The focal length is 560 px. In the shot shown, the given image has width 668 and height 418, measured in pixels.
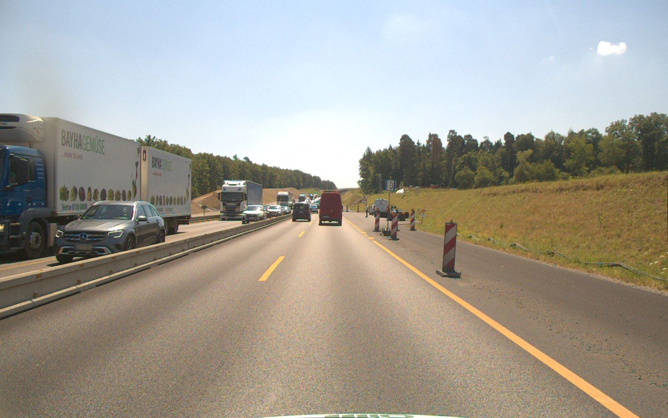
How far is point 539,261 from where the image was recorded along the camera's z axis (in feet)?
58.6

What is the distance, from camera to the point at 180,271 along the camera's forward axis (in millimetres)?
13532

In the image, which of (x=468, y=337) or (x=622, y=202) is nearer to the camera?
(x=468, y=337)

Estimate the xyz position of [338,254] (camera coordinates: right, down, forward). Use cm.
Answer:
(-4, 154, 1857)

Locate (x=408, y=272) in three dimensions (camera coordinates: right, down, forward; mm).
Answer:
(1699, 1548, 13724)

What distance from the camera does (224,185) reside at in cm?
5892

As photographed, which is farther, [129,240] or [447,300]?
[129,240]

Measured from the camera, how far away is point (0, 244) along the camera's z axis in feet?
49.5

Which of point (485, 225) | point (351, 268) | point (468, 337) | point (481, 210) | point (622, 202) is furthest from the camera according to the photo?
point (481, 210)

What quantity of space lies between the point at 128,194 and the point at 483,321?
18.7 m

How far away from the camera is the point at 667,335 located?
23.3 feet

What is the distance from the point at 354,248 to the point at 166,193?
11.7 metres

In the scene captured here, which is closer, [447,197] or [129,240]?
[129,240]

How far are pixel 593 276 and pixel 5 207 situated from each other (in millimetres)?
15173

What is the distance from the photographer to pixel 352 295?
1005cm

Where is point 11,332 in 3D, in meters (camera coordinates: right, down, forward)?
(-4.05, 1.49, 6.94)

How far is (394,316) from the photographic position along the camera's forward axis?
27.0ft

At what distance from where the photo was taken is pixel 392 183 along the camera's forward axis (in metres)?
31.4

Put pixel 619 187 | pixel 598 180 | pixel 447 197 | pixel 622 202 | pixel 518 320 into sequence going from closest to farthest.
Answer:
pixel 518 320, pixel 622 202, pixel 619 187, pixel 598 180, pixel 447 197

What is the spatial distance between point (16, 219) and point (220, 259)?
5554mm

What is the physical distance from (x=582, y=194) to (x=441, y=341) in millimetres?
25329

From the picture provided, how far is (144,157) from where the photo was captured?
2494 centimetres

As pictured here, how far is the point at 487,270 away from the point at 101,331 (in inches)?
402
